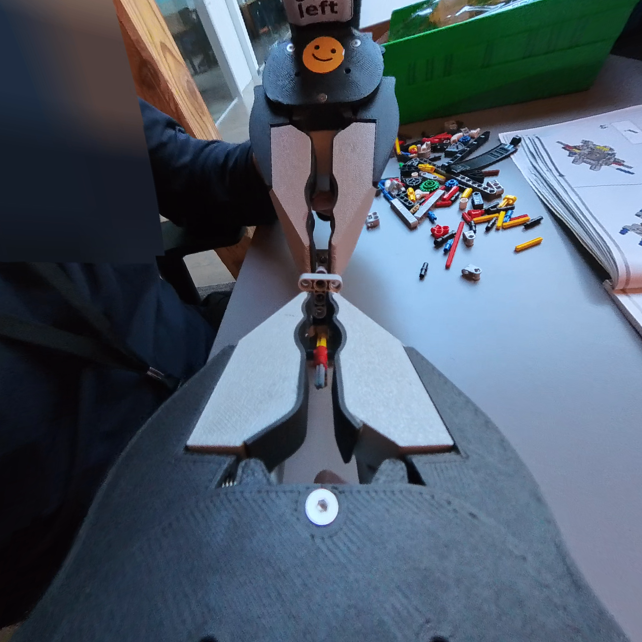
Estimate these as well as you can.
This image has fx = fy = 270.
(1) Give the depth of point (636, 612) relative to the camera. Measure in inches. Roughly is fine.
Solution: Estimated at 5 inches.
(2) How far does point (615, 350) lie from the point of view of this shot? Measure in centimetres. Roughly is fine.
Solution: Close to 18 centimetres.
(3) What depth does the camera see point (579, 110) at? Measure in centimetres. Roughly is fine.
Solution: It's about 34 centimetres away.
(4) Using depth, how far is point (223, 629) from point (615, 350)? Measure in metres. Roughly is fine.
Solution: It comes to 0.25 metres.
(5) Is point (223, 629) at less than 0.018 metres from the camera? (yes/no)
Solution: no
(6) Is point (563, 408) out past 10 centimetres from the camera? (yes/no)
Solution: yes
